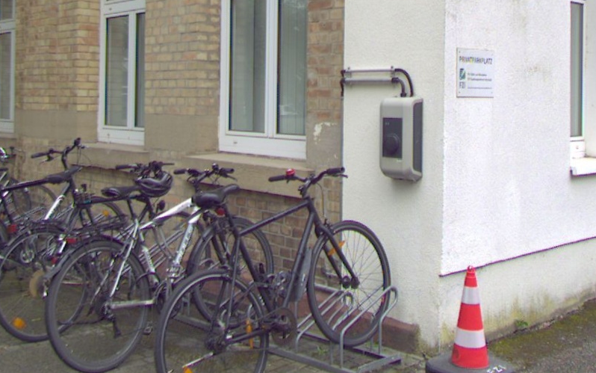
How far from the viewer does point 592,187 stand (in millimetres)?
5799

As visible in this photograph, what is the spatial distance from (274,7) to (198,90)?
97 centimetres

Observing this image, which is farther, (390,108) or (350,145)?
(350,145)

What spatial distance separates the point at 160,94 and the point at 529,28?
324 cm

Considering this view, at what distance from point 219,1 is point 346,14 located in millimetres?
1807

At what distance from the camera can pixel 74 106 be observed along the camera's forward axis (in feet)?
25.5

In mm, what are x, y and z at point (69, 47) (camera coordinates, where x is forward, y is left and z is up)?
(7778, 2478, 1434)

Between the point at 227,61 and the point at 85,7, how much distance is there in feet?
7.32

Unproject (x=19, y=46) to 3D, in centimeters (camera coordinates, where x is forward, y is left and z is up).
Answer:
(866, 336, 161)

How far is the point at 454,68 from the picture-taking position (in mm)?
4419

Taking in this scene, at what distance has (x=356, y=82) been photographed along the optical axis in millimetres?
4836

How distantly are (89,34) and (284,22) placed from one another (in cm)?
286

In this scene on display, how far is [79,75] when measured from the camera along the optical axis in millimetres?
7715

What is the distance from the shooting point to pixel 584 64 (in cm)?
645

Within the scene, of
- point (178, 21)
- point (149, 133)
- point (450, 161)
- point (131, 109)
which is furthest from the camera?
point (131, 109)

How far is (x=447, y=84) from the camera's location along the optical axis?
14.4 ft

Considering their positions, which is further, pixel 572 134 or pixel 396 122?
pixel 572 134

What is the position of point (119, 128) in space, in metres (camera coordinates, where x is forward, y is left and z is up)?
(7.64, 1.87, 0.58)

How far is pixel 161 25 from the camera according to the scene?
21.4 feet

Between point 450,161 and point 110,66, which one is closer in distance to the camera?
point 450,161

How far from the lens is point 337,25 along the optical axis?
5.05m

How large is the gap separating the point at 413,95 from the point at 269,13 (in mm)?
1910

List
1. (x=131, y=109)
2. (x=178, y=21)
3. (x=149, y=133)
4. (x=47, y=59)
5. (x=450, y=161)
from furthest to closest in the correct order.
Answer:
1. (x=47, y=59)
2. (x=131, y=109)
3. (x=149, y=133)
4. (x=178, y=21)
5. (x=450, y=161)
